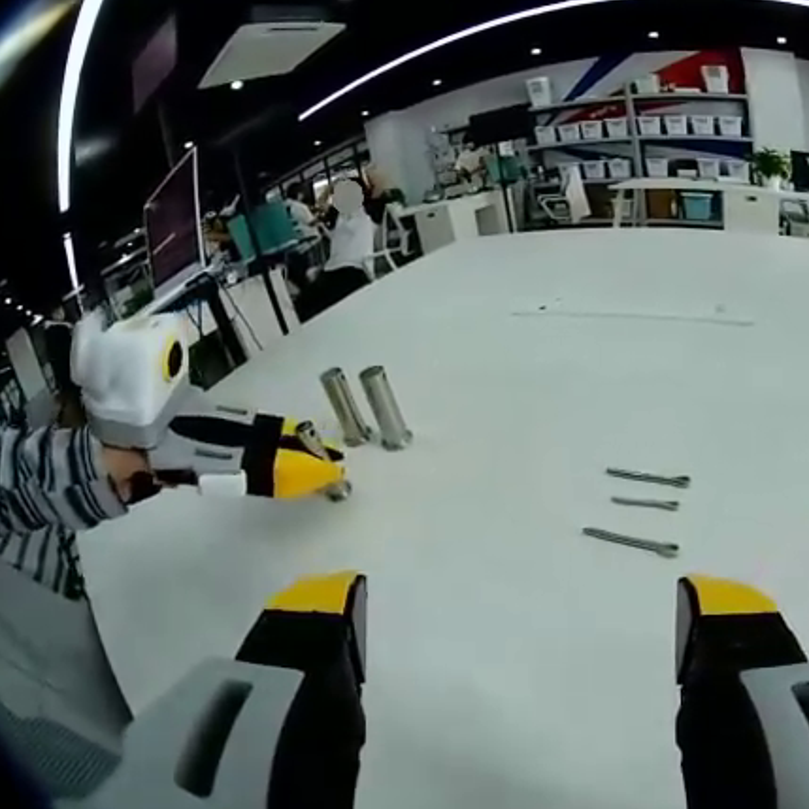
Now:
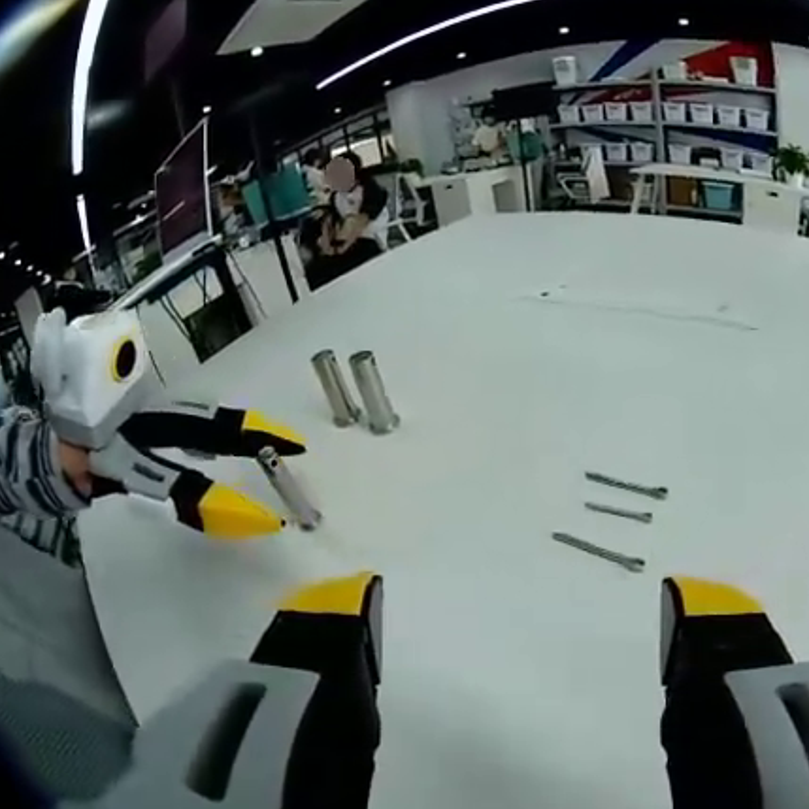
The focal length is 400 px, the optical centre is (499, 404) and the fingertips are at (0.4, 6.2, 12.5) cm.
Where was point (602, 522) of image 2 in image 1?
[630, 514]
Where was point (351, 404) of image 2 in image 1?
[362, 423]
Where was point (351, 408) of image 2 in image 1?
[362, 427]
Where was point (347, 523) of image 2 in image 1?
[365, 535]
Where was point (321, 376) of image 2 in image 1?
[331, 395]
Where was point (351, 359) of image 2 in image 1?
[361, 375]
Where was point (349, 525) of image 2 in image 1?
[367, 536]
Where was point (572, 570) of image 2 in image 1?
[601, 564]
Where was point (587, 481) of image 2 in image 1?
[609, 477]
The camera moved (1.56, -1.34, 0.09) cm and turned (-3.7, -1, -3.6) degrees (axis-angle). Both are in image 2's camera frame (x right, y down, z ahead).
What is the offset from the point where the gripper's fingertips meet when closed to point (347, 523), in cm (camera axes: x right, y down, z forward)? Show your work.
Match in image 1: (365, 535)
Lens distortion: too large to triangulate
Depth by eye ≈ 23.3 cm
Right of the camera ≈ -9.6 cm
Down from the camera ≈ 7.5 cm
Offset = (right, down, depth) − fingertips = (-9.6, 7.5, 23.3) − (0.4, 6.2, 12.5) = (-10.0, 1.3, 10.8) cm
Is that point where the fingertips would close? no
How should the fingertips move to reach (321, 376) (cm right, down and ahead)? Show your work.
Match in image 1: (331, 395)
Lens distortion: too large to triangulate
Depth by eye ≈ 29.4 cm
Right of the camera ≈ -14.1 cm
Down from the camera ≈ -2.2 cm
Offset = (right, down, depth) − fingertips = (-14.1, -2.2, 29.4) − (0.4, 6.2, 12.5) = (-14.5, -8.4, 16.9) cm
Is that point where the fingertips would close? no
